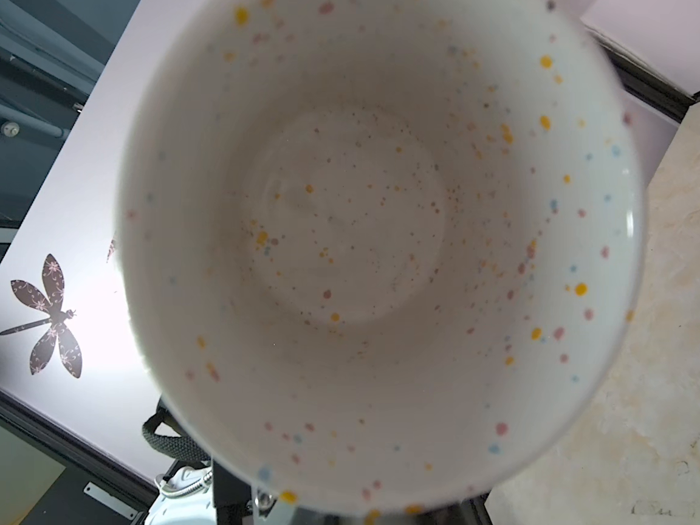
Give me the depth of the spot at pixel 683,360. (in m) ~0.420 meters
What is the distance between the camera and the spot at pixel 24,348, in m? ~0.798 meters
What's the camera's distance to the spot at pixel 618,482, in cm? ~43.1 centimeters
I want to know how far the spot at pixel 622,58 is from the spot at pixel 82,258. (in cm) ~102.6 centimeters
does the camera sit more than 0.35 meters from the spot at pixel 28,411 yep
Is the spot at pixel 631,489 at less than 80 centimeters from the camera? yep
